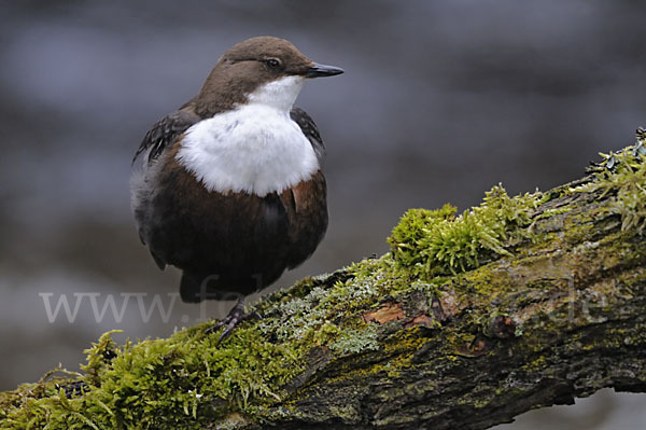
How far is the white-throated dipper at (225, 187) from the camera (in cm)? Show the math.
Edges: (344, 72), (154, 261)
True size ≈ 9.5 cm
Apparent size = √((344 - 154)² + (261 - 72)²) = 268 px
Focal length ≈ 12160 px
Distance = focal length · true size / apparent size = 12160 · 9.5 / 268 = 431.0 cm
